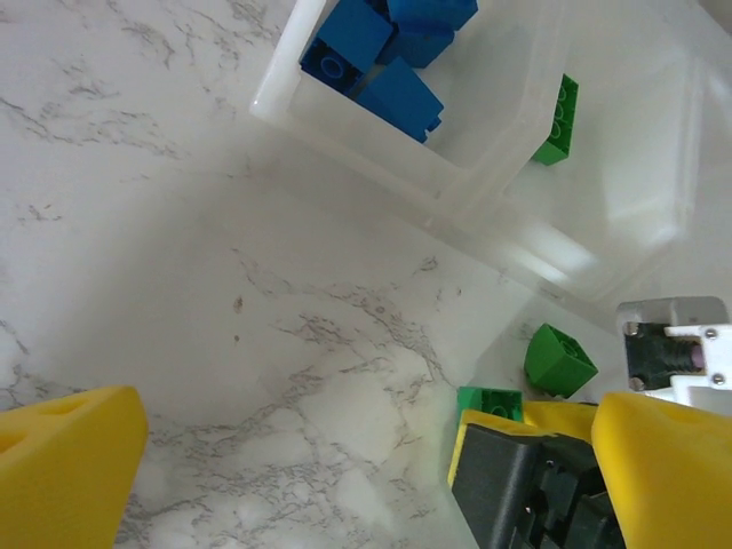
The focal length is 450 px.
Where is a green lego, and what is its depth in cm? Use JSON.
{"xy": [557, 366], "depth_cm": 27.4}
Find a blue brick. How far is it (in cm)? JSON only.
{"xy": [397, 96], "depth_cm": 24.1}
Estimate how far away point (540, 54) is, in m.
0.230
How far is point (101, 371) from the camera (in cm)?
18.9
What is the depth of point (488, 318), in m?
0.288
